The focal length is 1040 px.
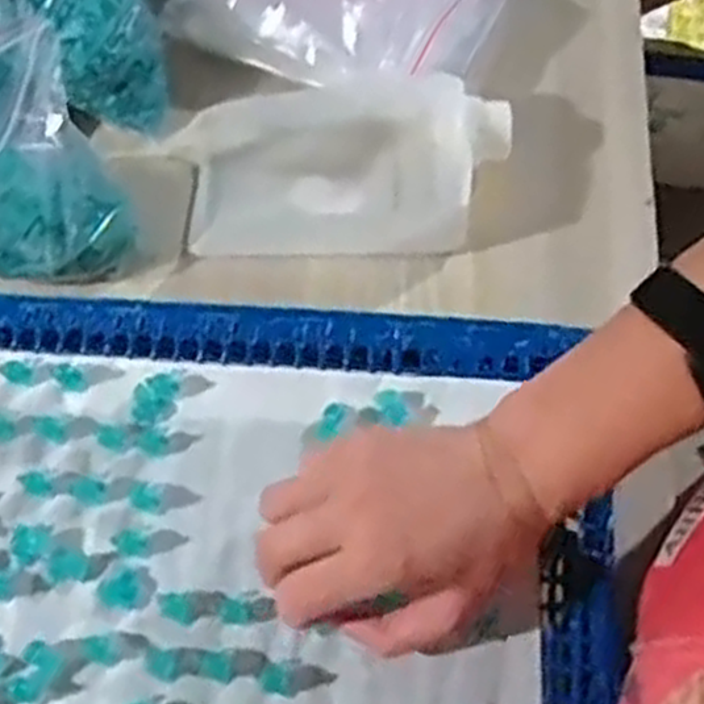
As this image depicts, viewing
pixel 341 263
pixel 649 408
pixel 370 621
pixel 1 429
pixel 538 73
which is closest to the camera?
pixel 649 408

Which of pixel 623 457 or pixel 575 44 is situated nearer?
pixel 623 457

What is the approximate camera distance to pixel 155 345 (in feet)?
1.831

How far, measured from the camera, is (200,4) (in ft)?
2.223

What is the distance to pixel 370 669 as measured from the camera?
0.493 meters

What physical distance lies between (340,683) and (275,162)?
0.327 metres

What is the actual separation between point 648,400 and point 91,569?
0.272m

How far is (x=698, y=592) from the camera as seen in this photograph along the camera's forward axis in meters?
0.435

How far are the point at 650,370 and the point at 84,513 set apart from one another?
0.278m

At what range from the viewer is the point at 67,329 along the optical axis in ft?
1.820

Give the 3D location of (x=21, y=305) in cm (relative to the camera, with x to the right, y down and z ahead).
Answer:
(-18.2, -2.5, 56.3)

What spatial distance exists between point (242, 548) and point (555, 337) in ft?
0.629

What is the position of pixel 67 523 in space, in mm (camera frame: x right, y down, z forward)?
(-141, 83, 520)

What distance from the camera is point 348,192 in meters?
0.643

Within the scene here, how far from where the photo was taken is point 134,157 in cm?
68.1

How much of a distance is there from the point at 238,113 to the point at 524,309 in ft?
0.728

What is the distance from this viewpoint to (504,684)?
0.489 m

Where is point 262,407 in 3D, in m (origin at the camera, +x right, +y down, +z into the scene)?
(-0.046, 0.028, 0.540)

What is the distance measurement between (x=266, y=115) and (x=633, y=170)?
23.8cm

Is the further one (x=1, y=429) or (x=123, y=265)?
(x=123, y=265)

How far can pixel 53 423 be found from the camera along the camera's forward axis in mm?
532

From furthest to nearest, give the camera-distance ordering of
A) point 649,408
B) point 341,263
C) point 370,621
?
point 341,263 > point 370,621 > point 649,408
